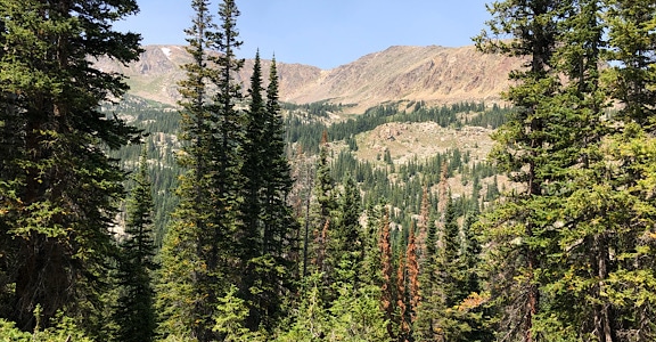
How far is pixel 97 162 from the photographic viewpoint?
11.5 m

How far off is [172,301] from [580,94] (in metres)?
22.3

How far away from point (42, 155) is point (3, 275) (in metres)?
3.26

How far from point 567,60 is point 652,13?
2389 mm

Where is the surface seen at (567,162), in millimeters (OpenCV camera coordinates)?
(7418, -264, 12174)

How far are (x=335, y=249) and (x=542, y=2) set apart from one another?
2860cm

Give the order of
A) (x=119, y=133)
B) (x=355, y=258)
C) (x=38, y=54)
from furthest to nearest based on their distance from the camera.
1. (x=355, y=258)
2. (x=119, y=133)
3. (x=38, y=54)

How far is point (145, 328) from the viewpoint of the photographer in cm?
2553

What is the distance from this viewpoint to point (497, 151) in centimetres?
1295

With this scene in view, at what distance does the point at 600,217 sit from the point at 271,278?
59.3 ft

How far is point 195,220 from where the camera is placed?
20.9m

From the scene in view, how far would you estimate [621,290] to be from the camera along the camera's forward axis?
11116mm

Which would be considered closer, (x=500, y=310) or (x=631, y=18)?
(x=631, y=18)

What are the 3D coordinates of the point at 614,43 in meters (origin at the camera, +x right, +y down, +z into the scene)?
(8.38, -3.71, 11.46)

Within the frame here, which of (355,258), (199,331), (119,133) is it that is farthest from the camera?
(355,258)

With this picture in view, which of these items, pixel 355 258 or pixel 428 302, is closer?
pixel 355 258

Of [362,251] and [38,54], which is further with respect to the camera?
[362,251]

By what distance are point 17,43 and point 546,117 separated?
15.2 meters

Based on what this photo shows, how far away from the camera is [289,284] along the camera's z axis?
24675mm

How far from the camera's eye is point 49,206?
34.0ft

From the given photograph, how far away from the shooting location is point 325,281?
36233 mm

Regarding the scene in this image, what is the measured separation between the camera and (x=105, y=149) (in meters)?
13.3

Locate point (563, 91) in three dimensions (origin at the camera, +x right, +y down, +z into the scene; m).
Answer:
(7.54, -2.54, 12.60)
